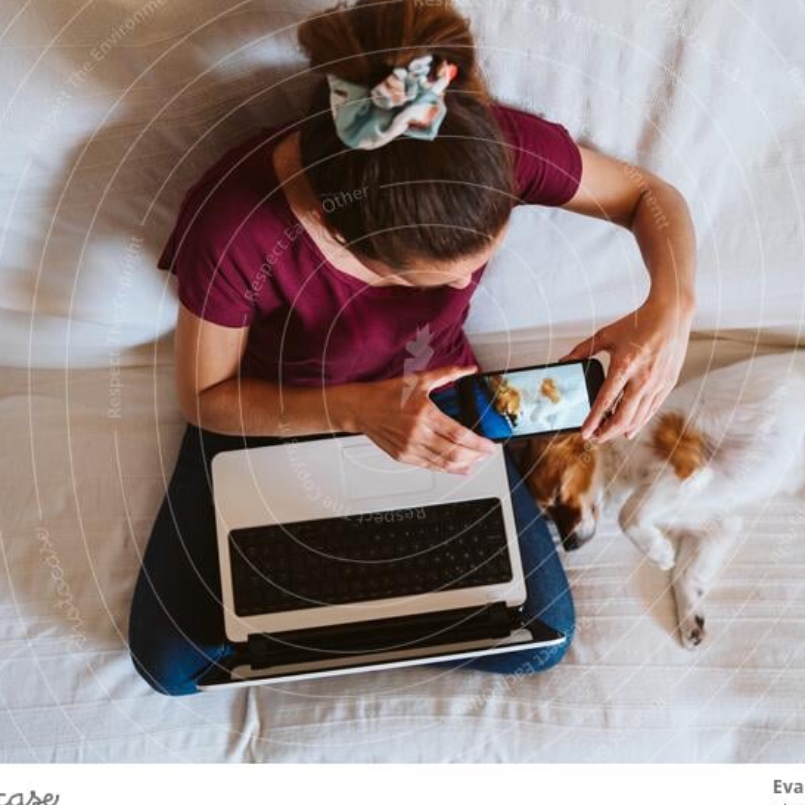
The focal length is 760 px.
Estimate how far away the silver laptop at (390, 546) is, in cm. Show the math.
Endpoints: (219, 569), (562, 569)
Actual span ~ 33.0 cm
Span in pixels = 562 - 219 = 343 px
Distance from the camera = focal length * actual span / span in pixels = 760 * 33.0 / 343 = 73.1 cm
